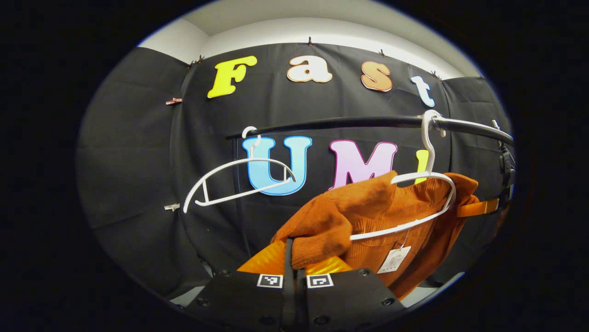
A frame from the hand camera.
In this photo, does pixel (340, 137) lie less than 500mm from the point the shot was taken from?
no
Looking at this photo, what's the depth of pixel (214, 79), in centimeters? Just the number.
67.1
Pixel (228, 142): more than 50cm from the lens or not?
yes
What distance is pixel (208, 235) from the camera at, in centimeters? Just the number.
76.7
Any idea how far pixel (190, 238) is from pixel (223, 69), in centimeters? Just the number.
132.0
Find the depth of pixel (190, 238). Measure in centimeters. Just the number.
73.2
